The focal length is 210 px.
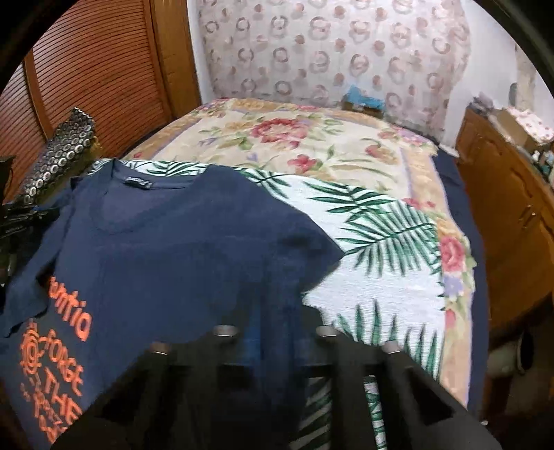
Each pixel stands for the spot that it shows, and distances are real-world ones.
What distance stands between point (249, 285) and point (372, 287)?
0.078 m

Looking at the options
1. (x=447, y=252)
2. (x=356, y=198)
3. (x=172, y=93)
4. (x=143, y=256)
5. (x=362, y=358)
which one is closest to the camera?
(x=362, y=358)

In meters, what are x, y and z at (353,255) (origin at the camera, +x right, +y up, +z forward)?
(0.053, -0.014, 0.142)

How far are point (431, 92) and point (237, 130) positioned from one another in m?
1.479

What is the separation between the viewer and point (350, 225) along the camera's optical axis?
0.159 meters

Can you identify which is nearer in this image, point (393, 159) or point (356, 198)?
point (356, 198)

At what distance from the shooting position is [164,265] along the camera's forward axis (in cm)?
13.7

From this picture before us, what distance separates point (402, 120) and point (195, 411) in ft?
6.150

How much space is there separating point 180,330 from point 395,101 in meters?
1.832

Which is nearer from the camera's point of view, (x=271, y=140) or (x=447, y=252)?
(x=447, y=252)

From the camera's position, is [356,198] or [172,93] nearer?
[356,198]

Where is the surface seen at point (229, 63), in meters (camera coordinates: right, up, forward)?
(-0.425, 1.523, 1.424)

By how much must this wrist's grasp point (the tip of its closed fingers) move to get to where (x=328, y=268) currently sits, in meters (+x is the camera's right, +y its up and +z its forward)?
(0.032, 0.015, 0.005)

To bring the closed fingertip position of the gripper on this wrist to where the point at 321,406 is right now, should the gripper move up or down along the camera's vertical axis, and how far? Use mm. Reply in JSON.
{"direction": "down", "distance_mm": 52}

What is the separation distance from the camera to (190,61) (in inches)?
52.95

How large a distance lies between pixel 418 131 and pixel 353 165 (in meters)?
1.228

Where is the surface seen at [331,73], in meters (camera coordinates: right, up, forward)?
(0.423, 1.253, 1.275)

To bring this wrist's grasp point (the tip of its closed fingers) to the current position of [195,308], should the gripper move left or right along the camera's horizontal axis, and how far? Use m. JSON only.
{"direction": "left", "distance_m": 0.050}

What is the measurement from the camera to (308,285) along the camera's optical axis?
0.126 m

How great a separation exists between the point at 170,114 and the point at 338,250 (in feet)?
4.287

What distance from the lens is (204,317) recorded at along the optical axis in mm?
115

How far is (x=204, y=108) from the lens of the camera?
1.037m

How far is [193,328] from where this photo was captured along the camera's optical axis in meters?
0.111

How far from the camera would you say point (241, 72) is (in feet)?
4.826

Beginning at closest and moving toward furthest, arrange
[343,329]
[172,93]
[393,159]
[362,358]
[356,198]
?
[362,358] < [343,329] < [356,198] < [393,159] < [172,93]

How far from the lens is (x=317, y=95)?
145.4 cm

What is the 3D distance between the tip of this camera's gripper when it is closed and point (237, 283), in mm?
26
